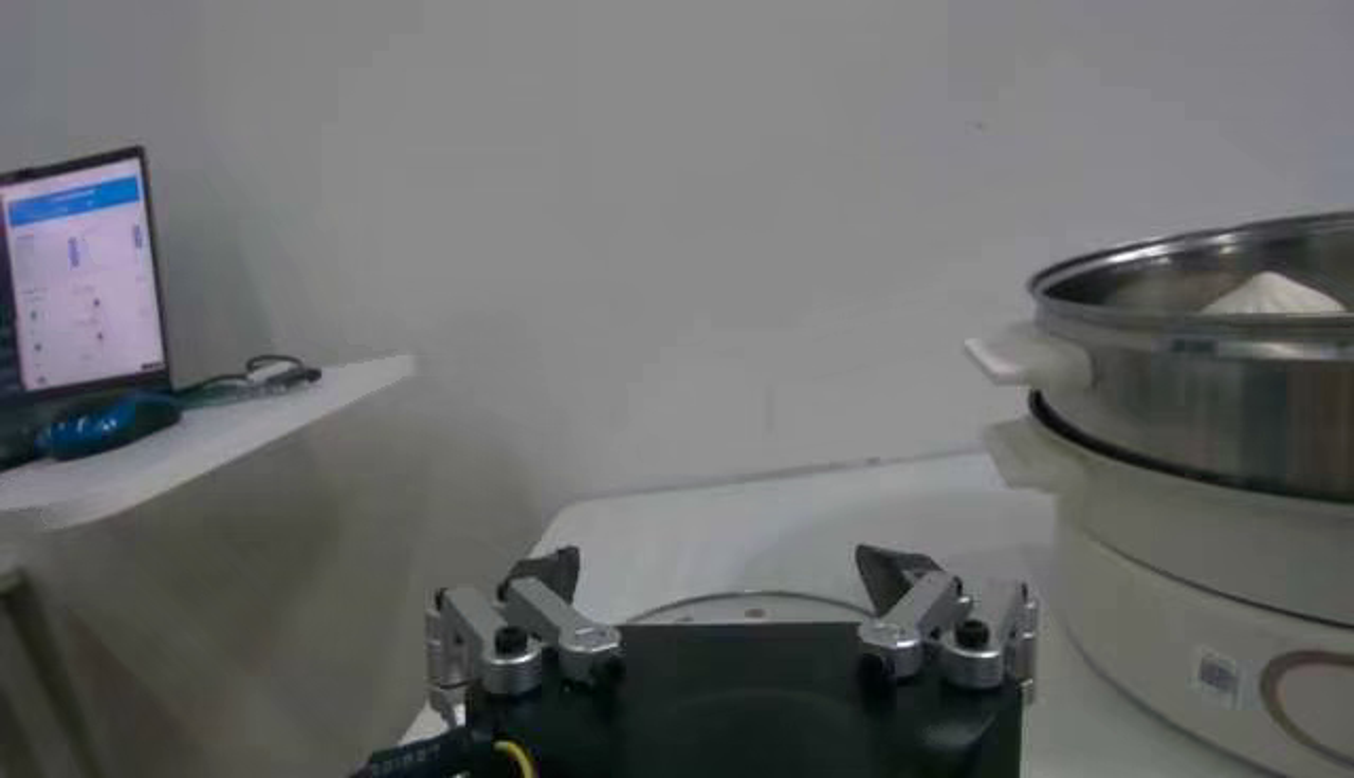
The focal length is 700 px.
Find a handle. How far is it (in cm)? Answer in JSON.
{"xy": [1022, 358], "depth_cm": 35.6}
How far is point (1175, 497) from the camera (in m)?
0.307
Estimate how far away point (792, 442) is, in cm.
75.1
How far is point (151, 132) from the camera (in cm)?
75.4
